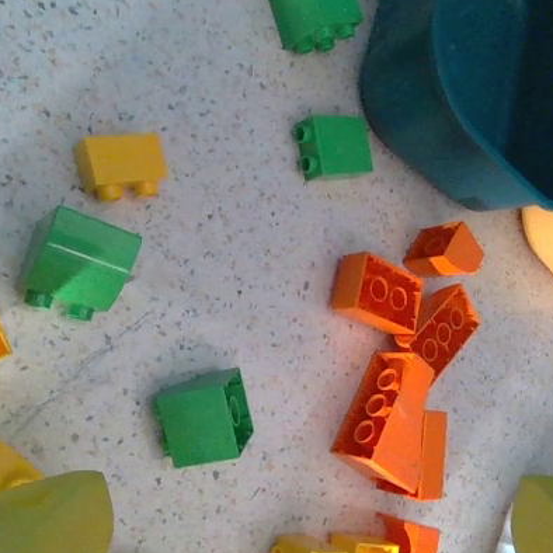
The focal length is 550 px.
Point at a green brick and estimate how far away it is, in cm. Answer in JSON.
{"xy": [80, 257], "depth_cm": 19.2}
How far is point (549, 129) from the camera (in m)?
0.381
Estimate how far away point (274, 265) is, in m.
0.279
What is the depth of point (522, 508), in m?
0.089
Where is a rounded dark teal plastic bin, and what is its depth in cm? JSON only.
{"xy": [482, 65], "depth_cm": 40.0}
